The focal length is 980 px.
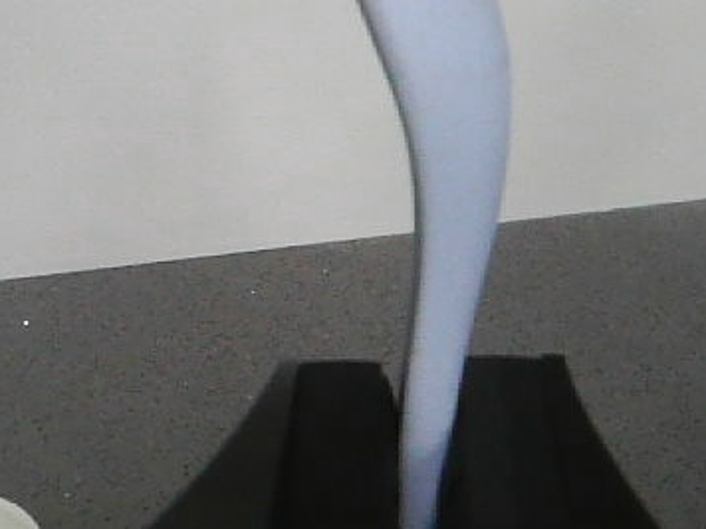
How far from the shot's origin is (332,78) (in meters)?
0.66

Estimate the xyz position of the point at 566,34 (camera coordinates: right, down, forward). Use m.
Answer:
(0.150, -0.162, 0.675)

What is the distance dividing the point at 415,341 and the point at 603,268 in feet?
2.06

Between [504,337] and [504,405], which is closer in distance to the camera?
[504,405]

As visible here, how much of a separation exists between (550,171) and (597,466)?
662 mm

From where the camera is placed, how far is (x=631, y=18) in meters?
0.68

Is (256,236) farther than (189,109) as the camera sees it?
Yes

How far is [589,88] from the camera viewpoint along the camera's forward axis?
2.304 ft

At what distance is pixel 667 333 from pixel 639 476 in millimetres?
134

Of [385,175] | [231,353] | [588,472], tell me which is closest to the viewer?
[588,472]

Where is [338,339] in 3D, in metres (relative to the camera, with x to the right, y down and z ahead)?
(-0.009, 0.048, 0.633)

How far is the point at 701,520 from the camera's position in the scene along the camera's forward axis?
0.51 meters

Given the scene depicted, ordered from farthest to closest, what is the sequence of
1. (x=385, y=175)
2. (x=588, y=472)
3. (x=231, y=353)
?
(x=385, y=175)
(x=231, y=353)
(x=588, y=472)

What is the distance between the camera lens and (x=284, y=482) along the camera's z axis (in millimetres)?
90

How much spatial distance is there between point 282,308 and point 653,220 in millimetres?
300

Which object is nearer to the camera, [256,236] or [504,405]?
[504,405]

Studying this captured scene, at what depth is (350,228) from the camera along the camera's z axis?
0.73m

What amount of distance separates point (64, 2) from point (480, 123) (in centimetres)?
56.0

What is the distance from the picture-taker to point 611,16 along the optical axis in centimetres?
67.3

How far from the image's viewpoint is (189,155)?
2.199ft

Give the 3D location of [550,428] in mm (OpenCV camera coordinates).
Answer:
(20, 16, 98)

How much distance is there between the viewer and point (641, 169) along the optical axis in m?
0.75
